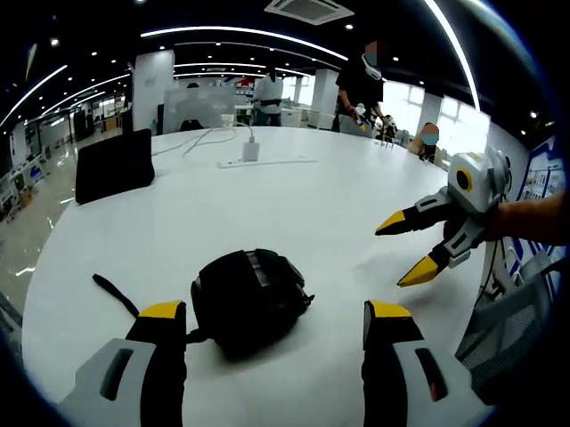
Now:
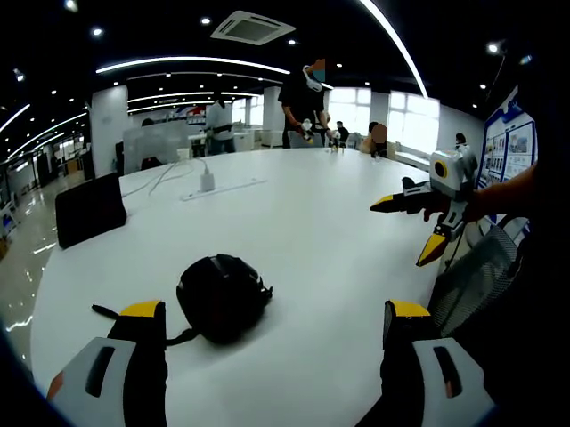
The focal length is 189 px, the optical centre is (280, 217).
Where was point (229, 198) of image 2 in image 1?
[272, 173]
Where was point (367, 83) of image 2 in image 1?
[421, 82]
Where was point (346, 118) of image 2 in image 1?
[395, 114]
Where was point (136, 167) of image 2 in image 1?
[176, 129]
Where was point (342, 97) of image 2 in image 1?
[395, 91]
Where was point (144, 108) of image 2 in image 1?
[191, 74]
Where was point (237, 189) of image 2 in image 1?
[282, 164]
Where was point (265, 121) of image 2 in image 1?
[315, 102]
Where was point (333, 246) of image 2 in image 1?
[383, 251]
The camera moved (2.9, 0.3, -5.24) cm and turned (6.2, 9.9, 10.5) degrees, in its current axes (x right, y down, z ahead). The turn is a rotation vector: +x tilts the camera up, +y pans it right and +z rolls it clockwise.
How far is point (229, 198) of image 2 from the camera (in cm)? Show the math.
Match in image 1: (272, 173)
Lens distortion: small
Without the rotation = (272, 173) rotated by (-6.2, -9.9, -10.5) degrees = (233, 198)
Parallax in x = 233 - 229 = 4 px, too small to triangulate
Depth by eye ≈ 51.7 cm
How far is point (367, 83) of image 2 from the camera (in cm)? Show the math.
Match in image 1: (421, 82)
Lens distortion: too large to triangulate
Depth by eye ≈ 422.9 cm
